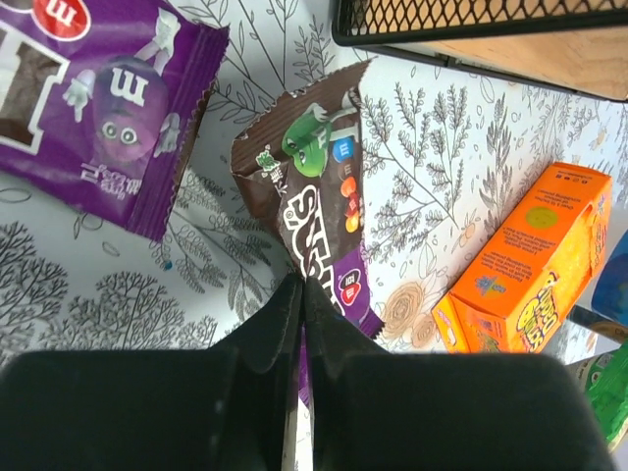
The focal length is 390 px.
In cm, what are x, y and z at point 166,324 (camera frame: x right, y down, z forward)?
(-5.1, 3.1, 14.1)

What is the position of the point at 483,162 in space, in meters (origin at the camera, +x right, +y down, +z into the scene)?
(0.108, -0.047, 0.233)

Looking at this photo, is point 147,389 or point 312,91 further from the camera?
point 312,91

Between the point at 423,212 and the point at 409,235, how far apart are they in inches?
0.60

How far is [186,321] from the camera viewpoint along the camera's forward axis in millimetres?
146

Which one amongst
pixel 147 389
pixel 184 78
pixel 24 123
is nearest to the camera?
pixel 147 389

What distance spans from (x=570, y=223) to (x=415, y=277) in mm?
117

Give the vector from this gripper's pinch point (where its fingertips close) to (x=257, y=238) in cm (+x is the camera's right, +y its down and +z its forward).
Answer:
(-1.8, -1.8, 0.3)

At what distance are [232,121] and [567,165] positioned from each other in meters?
0.27

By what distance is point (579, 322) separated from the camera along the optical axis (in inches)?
18.55

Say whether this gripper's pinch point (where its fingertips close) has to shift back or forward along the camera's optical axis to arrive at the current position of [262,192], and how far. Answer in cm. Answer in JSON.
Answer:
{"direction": "back", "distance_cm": 3.7}

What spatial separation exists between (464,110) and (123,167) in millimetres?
175

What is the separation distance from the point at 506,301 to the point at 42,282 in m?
0.24

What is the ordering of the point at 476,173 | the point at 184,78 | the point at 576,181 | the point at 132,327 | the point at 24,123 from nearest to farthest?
the point at 24,123
the point at 184,78
the point at 132,327
the point at 476,173
the point at 576,181

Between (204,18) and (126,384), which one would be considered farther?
(204,18)

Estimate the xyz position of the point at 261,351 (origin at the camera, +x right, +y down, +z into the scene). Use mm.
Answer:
(-9, 23, 78)

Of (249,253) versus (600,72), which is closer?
(249,253)

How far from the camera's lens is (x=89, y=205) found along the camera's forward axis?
0.10 m

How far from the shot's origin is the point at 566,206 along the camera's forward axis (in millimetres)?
261

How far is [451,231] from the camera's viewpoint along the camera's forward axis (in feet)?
0.78

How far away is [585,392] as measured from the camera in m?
0.43

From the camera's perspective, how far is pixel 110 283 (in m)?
0.12

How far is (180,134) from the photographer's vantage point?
107mm

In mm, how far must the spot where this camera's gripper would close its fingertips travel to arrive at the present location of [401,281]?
95

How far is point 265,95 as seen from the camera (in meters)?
0.13

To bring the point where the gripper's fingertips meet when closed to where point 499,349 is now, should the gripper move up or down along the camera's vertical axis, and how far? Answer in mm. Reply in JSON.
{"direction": "down", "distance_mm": 59}

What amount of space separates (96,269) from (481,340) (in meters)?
0.26
